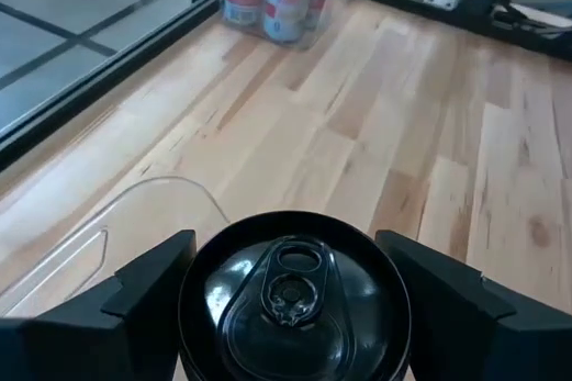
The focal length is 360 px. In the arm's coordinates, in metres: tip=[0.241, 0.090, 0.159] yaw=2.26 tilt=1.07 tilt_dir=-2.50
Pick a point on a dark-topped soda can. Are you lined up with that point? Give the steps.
Dark-topped soda can: pixel (290, 299)
Spot straight below the gripper: (292, 248)
Gap right in the image ~ -0.004 m
Gap up in the image ~ -0.022 m
Image right, in the arm's axes = (cos(yaw), sin(yaw)) = (cos(2.26), sin(2.26)) = (-0.636, 0.772)
Image up, in the arm's axes = (-sin(yaw), cos(yaw)) = (-0.772, -0.636)
Move = gap right * image right + gap up * image up = -0.004 * (-0.636, 0.772) + (-0.022) * (-0.772, -0.636) = (0.020, 0.011) m
Target = tip + move = (0.241, 0.090) + (0.020, 0.011) = (0.261, 0.101) m
Distance to move = sqrt(0.020**2 + 0.011**2) = 0.023 m
Lined up (within 0.02 m)? 0.023 >= 0.02, so no
